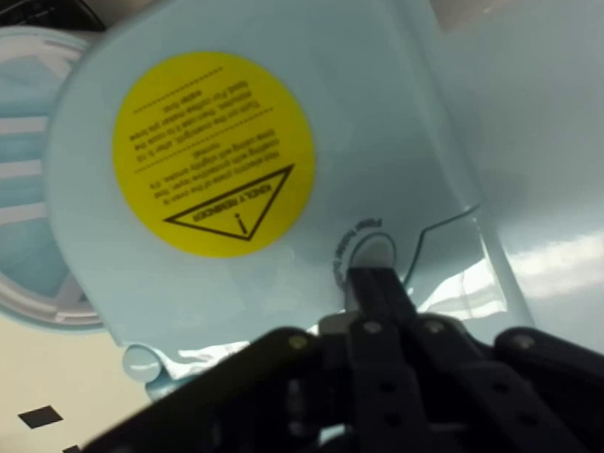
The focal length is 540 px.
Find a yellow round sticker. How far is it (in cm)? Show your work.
Position in the image: (214, 153)
Endpoints: (214, 52), (214, 256)
Size in the image = 256 - 52 = 204 px
Actual size ≈ 6.5 cm
Distance from the camera = focal length · actual size / size in the image = 540 · 6.5 / 204 = 17.2 cm
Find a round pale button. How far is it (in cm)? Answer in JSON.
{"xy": [374, 249], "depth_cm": 17.2}
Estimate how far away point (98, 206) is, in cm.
18.2
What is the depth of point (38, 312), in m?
0.22
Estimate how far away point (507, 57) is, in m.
0.15
